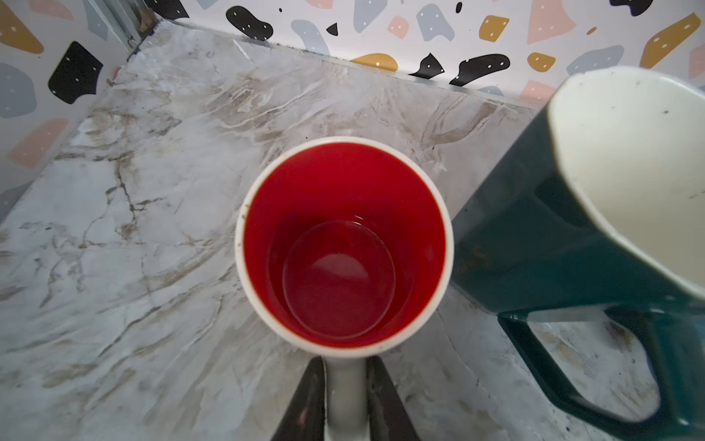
pixel (145, 355) vs pixel (271, 58), which is further away
pixel (271, 58)
Estimate the depth separation of pixel (89, 100) relative to pixel (550, 33). (in m)
0.041
Of pixel (431, 185) and pixel (501, 118), which sits deeper in the scene?
pixel (501, 118)
Report the depth value at pixel (255, 318). (in m)
0.157
Distance of pixel (145, 355) relative to pixel (271, 58) (m)?
0.255
